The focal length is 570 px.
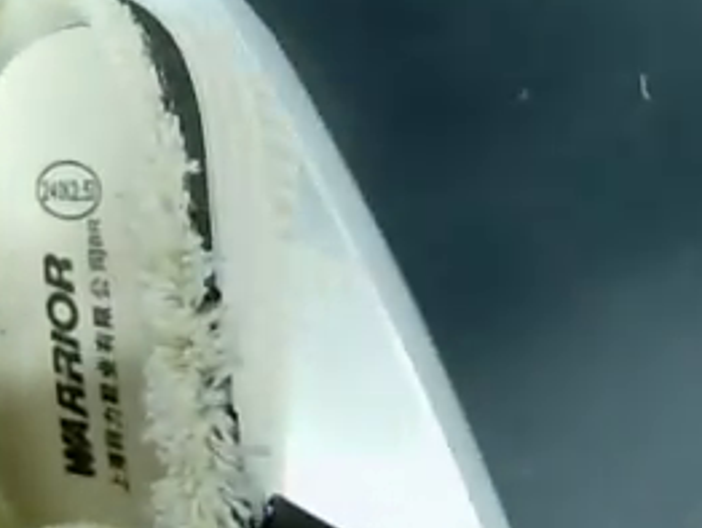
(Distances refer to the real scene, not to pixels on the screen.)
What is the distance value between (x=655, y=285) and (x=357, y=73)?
20.5cm

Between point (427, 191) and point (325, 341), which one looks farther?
point (427, 191)

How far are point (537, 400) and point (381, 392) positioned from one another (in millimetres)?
158

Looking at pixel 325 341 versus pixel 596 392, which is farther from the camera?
pixel 596 392

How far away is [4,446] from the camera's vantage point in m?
0.116

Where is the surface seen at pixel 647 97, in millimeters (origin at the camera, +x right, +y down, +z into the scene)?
(174, -96, 287)

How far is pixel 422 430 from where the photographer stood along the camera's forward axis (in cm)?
16.7

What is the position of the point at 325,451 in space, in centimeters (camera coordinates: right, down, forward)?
(-0.7, 5.9, 17.2)

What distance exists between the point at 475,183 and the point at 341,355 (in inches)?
6.49

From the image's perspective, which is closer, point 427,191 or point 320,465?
point 320,465

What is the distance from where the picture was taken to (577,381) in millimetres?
290

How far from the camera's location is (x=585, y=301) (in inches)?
11.45

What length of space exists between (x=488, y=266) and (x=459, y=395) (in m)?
0.071

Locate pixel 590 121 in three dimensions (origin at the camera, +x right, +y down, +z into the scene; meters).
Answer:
(0.137, -0.080, 0.292)

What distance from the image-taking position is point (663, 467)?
279mm

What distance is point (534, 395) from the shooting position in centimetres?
29.3

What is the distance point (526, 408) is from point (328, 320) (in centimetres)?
17.1

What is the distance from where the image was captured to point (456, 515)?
0.164 m

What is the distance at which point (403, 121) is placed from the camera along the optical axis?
1.016ft

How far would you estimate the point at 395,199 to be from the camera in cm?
31.0

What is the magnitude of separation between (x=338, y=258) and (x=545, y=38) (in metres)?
0.215
